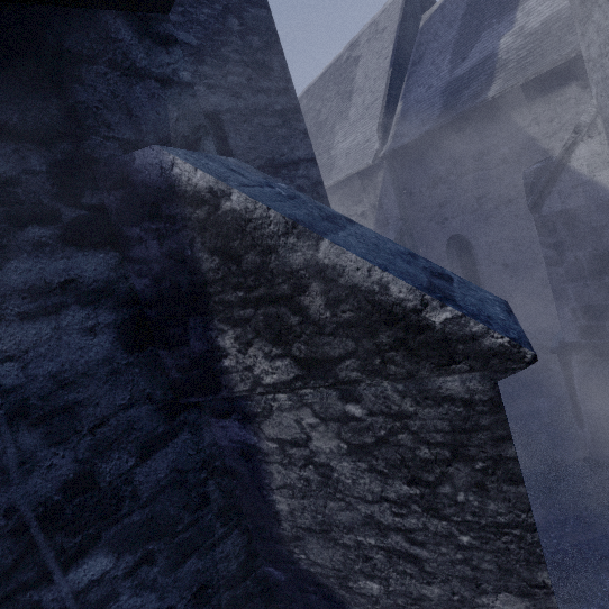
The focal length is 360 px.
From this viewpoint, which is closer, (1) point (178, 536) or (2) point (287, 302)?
(2) point (287, 302)

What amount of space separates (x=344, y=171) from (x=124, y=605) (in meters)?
12.7

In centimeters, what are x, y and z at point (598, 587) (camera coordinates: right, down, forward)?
(365, 349, 444)

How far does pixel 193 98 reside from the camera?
209cm

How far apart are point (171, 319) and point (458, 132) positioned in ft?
33.0

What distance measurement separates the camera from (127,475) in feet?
6.34

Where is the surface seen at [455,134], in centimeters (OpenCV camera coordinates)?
(417, -468, 937)

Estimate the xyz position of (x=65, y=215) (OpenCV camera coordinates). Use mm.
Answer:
(-1150, -439, 1796)

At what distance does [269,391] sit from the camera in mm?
1855

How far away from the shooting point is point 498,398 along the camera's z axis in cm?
135

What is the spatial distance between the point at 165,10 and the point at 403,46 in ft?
42.9

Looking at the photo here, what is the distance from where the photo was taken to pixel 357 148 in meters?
12.5

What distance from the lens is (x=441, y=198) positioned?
10478 millimetres

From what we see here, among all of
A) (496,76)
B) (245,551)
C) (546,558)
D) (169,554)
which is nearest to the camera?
(169,554)

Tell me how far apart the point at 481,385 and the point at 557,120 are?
8.90m

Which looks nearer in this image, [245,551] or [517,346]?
[517,346]

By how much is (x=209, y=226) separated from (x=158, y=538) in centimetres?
165

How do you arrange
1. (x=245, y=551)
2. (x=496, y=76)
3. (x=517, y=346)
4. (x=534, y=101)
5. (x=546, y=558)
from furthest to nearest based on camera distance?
(x=496, y=76) → (x=534, y=101) → (x=546, y=558) → (x=245, y=551) → (x=517, y=346)

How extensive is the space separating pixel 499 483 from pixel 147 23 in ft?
9.45

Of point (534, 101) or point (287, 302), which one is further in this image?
point (534, 101)

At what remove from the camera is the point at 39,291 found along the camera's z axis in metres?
1.75

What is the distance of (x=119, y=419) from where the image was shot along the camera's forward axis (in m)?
1.91

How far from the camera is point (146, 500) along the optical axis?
6.48 feet
